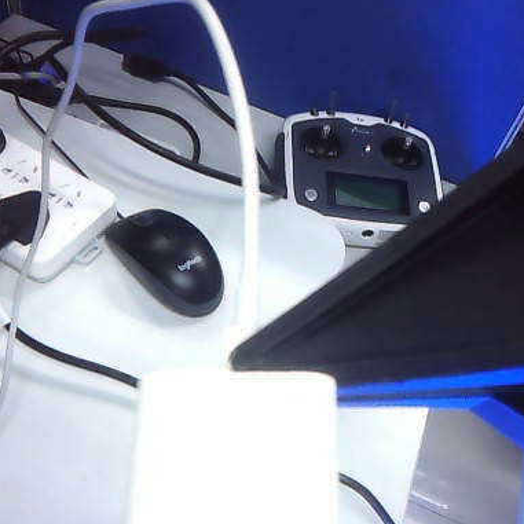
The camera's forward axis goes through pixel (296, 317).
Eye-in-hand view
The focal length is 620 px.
What would the coordinates of the remote controller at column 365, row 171 be in the camera's reference frame (x right, y down, z forward), in millimeters? (70, -150, 640)
Measured from the camera, what are the coordinates of the black mouse along x right, y down, z forward? Please use millimeters. (-99, -50, 468)
